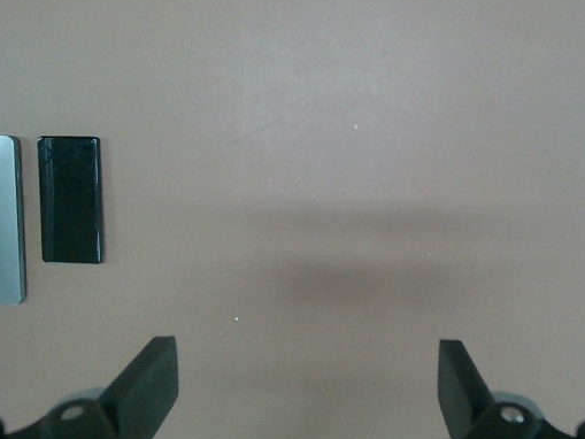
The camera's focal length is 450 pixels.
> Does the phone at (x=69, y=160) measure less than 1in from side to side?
no
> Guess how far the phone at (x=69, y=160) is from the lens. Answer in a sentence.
The phone at (x=69, y=160) sits 53.7cm from the camera.
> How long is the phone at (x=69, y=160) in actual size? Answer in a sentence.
Measured end to end, the phone at (x=69, y=160) is approximately 15.6cm.
